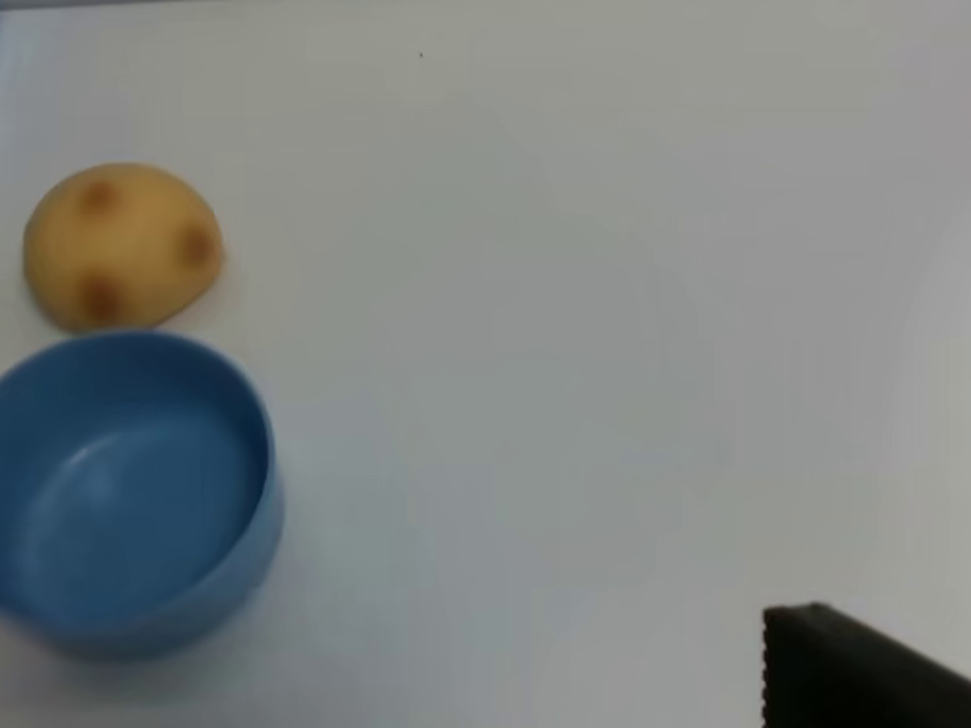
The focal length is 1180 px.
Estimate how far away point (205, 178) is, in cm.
52.5
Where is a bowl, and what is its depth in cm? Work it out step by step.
Location: (107, 487)
Edges: (91, 337), (127, 657)
Apparent size = √((127 − 91)² + (657 − 337)²) = 322 px
Actual size ≈ 11.7 cm
Depth = focal length × actual size ÷ apparent size = 1180 × 11.7 ÷ 322 = 42.9 cm
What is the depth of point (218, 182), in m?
0.525
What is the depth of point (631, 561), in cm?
43.4
